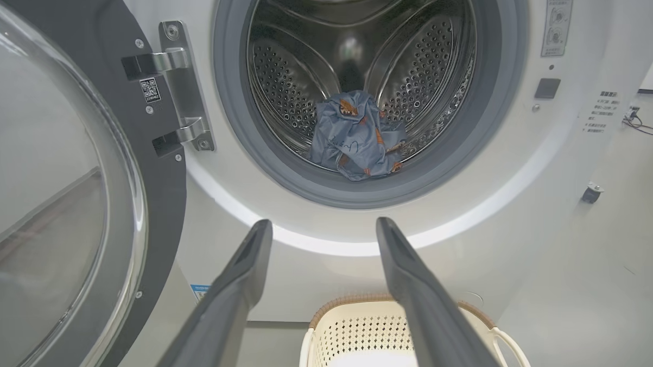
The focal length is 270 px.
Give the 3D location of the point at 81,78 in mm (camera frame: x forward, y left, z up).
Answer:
(181, 181, 77)

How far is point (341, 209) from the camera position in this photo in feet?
1.254

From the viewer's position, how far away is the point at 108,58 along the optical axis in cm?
19.6

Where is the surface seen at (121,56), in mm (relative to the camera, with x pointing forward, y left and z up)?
(204, 169, 104)

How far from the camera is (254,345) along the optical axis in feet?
1.486

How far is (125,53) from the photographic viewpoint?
20.7cm

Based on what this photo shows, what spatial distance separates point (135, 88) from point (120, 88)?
0.014 m

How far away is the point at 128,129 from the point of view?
0.220 meters

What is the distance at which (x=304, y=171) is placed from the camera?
0.366 m

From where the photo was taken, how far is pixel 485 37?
271 millimetres

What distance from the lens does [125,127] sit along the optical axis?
21.7 centimetres

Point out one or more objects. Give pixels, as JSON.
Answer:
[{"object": "drum", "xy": [433, 59]}, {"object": "grey gasket", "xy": [235, 123]}]

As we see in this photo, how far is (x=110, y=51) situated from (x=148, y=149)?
8.5cm

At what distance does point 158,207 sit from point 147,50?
147mm

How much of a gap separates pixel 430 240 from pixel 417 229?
0.079 feet
